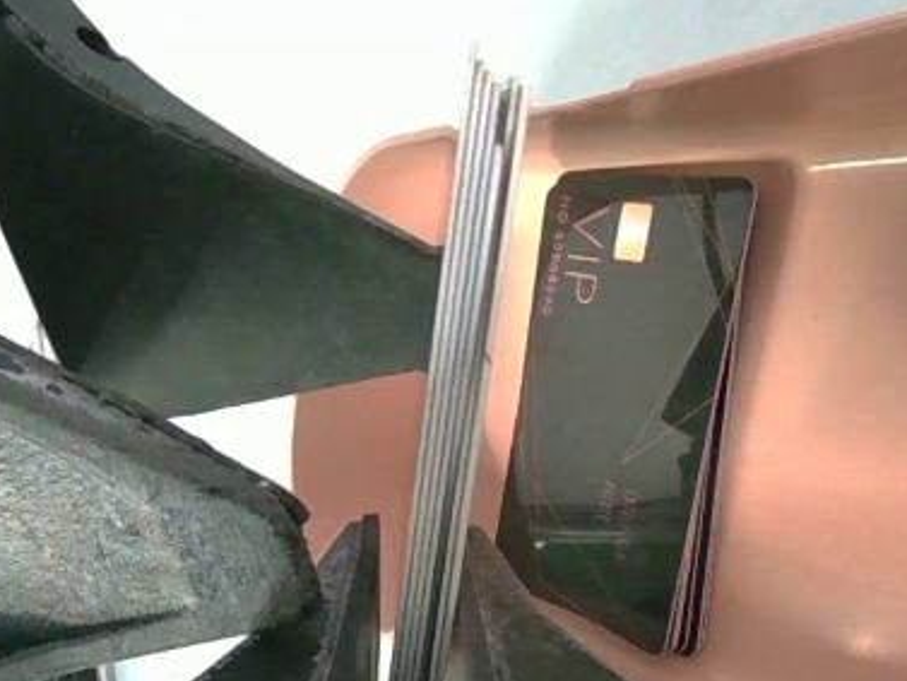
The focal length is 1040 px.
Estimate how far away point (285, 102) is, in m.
0.365
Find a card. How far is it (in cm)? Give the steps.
Location: (643, 232)
Edge pixels: (596, 619), (649, 172)
Size in pixels = √((649 − 596)² + (619 − 172)²) = 450 px
Actual size ≈ 8.5 cm
Distance = focal length × actual size ÷ size in pixels = 1040 × 8.5 ÷ 450 = 19.6 cm
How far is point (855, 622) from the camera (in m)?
0.159
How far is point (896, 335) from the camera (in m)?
0.156
